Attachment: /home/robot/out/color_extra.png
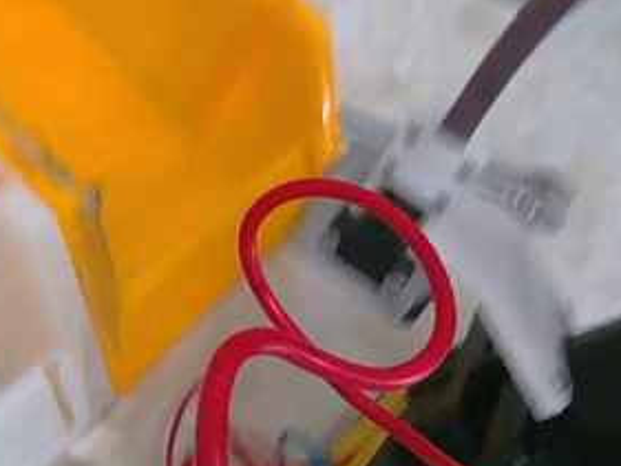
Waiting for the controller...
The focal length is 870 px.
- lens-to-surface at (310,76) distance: 29 cm.
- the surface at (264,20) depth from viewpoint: 29 cm.
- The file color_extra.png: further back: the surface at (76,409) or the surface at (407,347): The surface at (407,347).
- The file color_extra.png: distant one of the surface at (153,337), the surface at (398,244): The surface at (153,337).
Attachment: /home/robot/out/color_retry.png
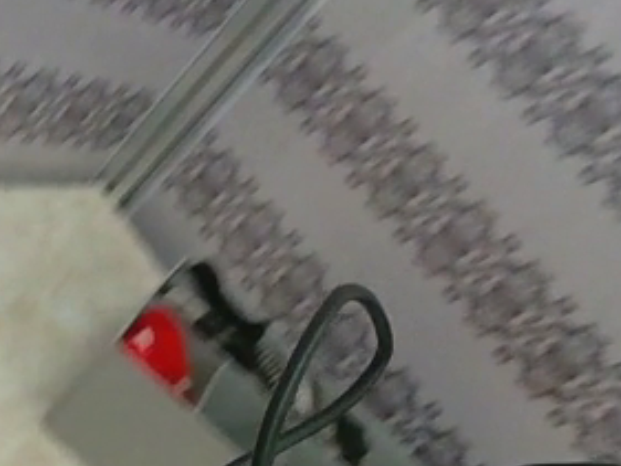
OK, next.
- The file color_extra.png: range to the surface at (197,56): 31 cm.
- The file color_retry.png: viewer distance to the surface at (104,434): 51 cm.
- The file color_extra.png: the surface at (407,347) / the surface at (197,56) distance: 13 cm.
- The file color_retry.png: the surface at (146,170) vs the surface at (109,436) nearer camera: The surface at (109,436).
